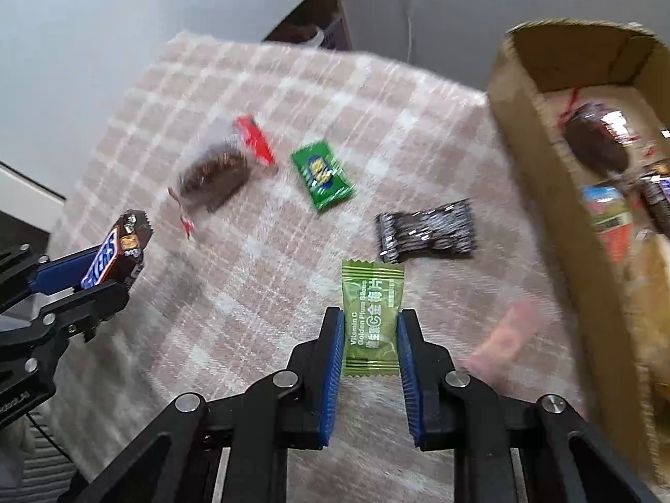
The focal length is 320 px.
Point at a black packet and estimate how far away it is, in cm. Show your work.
Position in the image: (427, 231)
Edge pixels: (378, 241), (474, 227)
Size in the image = √((474 - 378)² + (241 - 227)²) = 97 px
Actual size ≈ 5.1 cm
Distance from the camera = focal length × actual size / size in the image = 320 × 5.1 / 97 = 16.8 cm
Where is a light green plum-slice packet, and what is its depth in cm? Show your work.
Position in the image: (371, 320)
Edge pixels: (372, 262), (372, 375)
Size in the image = 375 - 262 = 113 px
Actual size ≈ 4.4 cm
Distance from the camera = focal length × actual size / size in the image = 320 × 4.4 / 113 = 12.5 cm
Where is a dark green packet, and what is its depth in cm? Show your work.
Position in the image: (323, 177)
Edge pixels: (304, 183), (340, 165)
Size in the image = √((340 - 304)² + (183 - 165)²) = 40 px
Actual size ≈ 2.4 cm
Distance from the camera = focal length × actual size / size in the image = 320 × 2.4 / 40 = 19.2 cm
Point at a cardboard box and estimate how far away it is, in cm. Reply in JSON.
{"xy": [546, 179], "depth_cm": 13.7}
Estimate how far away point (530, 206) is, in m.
0.167
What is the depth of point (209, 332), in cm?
16.9
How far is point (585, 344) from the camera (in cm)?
14.0
